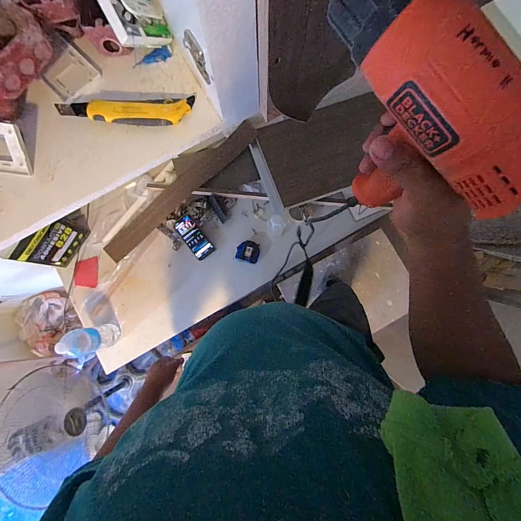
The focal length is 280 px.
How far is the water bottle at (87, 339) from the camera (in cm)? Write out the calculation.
Opposite edges: (54, 347), (119, 337)
Physical size parallel to the image plane ≈ 20.6 cm
Apparent size = √((119 − 54)² + (347 − 337)²) = 66 px
Distance = focal length × physical size / apparent size = 280 × 20.6 / 66 = 87.4 cm
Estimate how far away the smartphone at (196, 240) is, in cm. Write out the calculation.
Opposite edges: (180, 218), (208, 255)
Physical size parallel to the image plane ≈ 16.6 cm
Apparent size = √((208 − 180)² + (255 − 218)²) = 46 px
Distance = focal length × physical size / apparent size = 280 × 16.6 / 46 = 101.0 cm
